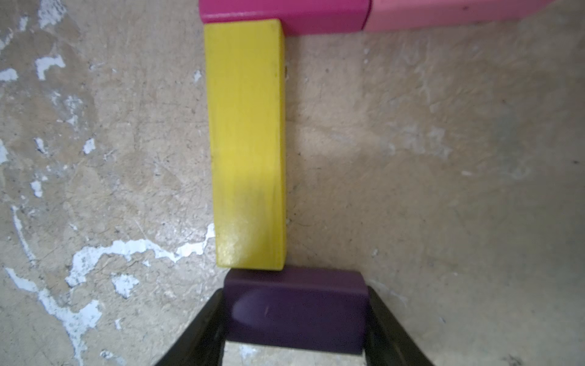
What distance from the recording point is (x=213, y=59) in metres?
0.08

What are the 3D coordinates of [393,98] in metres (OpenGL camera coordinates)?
(0.043, 0.033, -0.086)

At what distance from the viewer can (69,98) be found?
10.0 cm

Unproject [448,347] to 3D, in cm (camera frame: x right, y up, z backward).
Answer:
(7.5, -7.4, -9.8)

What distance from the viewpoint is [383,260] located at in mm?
96

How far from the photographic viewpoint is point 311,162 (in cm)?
9.2

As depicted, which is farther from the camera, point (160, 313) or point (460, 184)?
point (160, 313)

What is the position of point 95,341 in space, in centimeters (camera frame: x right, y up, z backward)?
(-11.2, -8.5, -11.8)

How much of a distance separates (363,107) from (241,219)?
67mm

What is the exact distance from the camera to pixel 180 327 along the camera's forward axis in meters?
0.11

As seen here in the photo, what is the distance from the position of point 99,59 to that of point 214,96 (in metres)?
0.07

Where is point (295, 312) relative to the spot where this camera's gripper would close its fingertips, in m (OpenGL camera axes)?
(0.001, 0.001, 0.011)

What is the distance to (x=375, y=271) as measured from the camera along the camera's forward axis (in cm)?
9.7

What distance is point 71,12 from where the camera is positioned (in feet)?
0.31

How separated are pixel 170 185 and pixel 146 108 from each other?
35mm

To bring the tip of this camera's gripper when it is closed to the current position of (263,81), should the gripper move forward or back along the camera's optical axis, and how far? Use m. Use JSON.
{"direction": "back", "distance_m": 0.019}

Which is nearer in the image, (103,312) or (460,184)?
(460,184)

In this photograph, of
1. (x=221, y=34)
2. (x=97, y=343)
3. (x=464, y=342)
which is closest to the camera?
(x=221, y=34)

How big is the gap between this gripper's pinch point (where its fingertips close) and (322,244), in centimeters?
2.8

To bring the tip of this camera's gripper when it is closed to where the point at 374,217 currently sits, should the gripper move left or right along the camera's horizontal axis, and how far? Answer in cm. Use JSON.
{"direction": "right", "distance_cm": 3.7}

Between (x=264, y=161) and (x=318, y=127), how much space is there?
1.13 inches

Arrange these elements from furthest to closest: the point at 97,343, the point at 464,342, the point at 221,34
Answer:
the point at 97,343 > the point at 464,342 > the point at 221,34

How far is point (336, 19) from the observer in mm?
74

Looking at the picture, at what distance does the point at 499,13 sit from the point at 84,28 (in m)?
0.17

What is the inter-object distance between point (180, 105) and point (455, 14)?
0.11 meters

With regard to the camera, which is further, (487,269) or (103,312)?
(103,312)

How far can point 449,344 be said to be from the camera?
98mm
